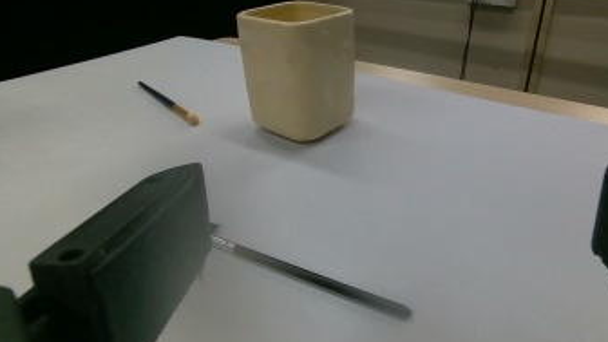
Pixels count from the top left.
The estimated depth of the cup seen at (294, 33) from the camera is 31 centimetres.
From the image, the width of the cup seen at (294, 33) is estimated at 10 centimetres.
